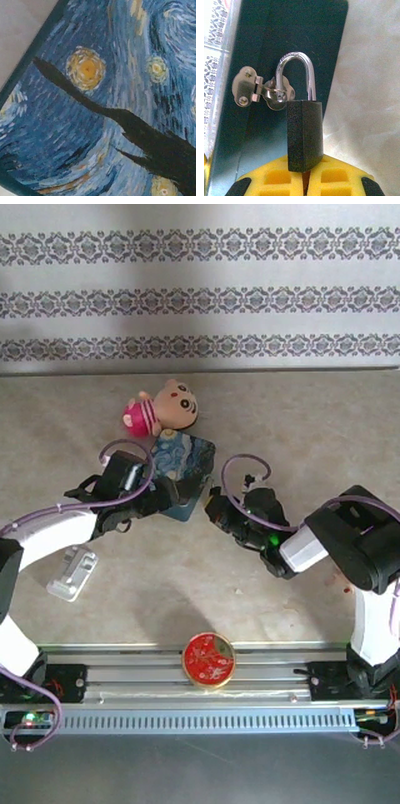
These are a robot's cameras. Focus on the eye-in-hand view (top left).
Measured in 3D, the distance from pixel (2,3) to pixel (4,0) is 0.2 cm.
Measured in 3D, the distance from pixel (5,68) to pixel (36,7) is 4.3 cm.
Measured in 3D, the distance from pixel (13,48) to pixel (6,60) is 0.8 cm.
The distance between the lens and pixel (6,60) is 14.5 cm.
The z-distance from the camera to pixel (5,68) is 14.3 cm.
